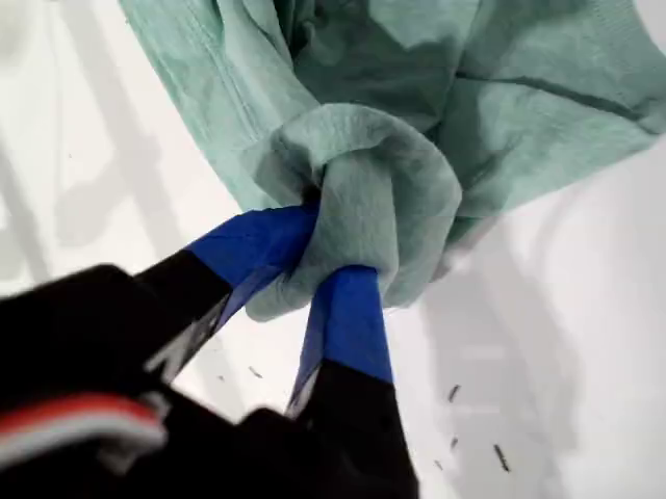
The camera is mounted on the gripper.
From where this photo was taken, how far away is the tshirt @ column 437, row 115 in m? Approximately 0.22 metres.
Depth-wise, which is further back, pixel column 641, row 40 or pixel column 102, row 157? Pixel column 102, row 157.
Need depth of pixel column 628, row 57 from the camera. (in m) Approximately 0.19 metres.
